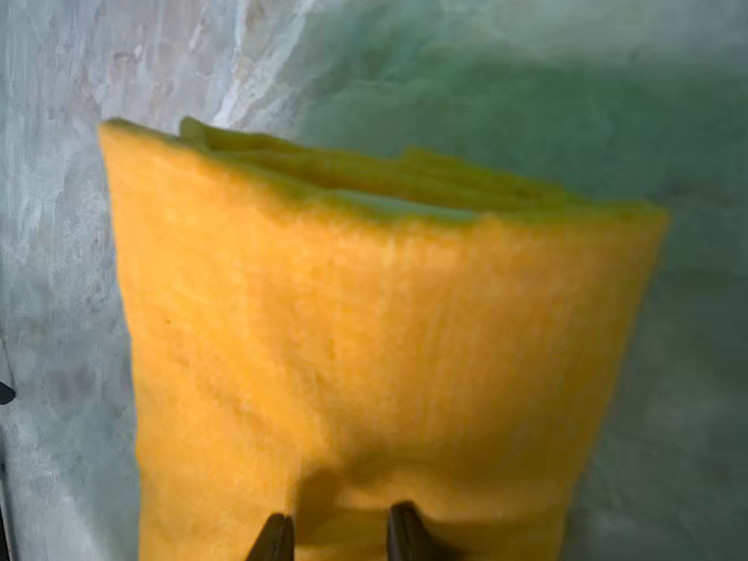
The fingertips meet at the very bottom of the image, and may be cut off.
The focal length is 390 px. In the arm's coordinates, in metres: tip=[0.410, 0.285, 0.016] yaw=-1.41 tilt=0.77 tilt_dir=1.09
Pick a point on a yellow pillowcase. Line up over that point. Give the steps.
Yellow pillowcase: at (372, 410)
Spot straight below the gripper: (337, 530)
Offset right in the image ≈ 0.012 m
Offset up in the image ≈ 0.031 m
Image right, in the arm's axes = (cos(yaw), sin(yaw)) = (cos(-1.41), sin(-1.41)) = (0.160, -0.987)
Image up, in the arm's axes = (-sin(yaw), cos(yaw)) = (0.987, 0.160)
Move = offset right × image right + offset up × image up = 0.012 × (0.160, -0.987) + 0.031 × (0.987, 0.160) = (0.033, -0.007) m
Goal = tip + move = (0.410, 0.285) + (0.033, -0.007) = (0.443, 0.278) m
Distance to move = √(0.033² + (-0.007)²) = 0.034 m
Lined up before moving (within 0.02 m)? 0.034 ≥ 0.02, so no
